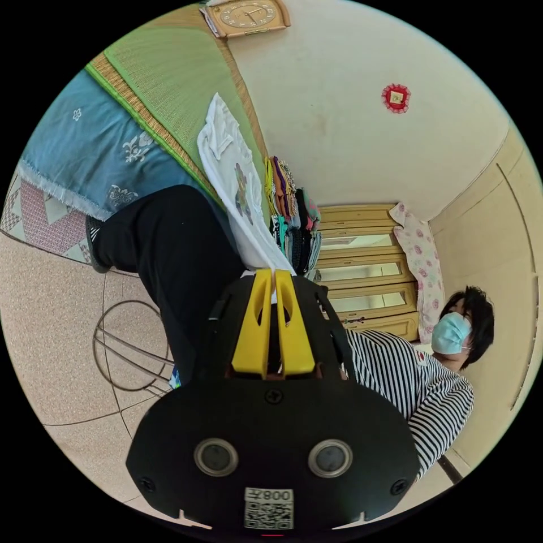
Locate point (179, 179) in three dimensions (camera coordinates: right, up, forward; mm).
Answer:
(-247, 249, 322)

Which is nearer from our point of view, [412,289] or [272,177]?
[272,177]

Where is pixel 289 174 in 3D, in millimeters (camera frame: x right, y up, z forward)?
(141, 927, 1292)

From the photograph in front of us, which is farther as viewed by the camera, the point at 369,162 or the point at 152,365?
the point at 369,162

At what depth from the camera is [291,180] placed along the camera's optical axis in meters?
1.273

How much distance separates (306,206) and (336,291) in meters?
1.151

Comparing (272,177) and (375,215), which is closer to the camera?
(272,177)

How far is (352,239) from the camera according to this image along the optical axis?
2.115 m

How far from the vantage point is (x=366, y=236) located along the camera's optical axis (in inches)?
80.66

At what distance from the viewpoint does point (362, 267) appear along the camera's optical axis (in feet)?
6.637

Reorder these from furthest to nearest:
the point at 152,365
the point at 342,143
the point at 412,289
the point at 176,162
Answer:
the point at 412,289, the point at 342,143, the point at 152,365, the point at 176,162

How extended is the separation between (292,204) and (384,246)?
1575 mm

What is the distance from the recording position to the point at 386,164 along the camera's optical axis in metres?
1.327

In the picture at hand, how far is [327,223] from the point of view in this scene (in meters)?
2.200

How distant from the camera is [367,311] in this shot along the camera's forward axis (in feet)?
6.086

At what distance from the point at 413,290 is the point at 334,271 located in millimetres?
1234

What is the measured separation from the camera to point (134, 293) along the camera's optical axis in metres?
0.705

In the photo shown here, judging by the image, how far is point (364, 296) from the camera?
75.57 inches

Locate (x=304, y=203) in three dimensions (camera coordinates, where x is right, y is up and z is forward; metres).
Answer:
(0.336, 0.813, 1.694)

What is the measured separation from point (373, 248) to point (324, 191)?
1.054 meters

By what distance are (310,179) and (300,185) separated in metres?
0.171

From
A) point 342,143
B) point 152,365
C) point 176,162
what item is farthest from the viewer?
point 342,143

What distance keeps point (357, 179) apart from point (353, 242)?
34.63 inches
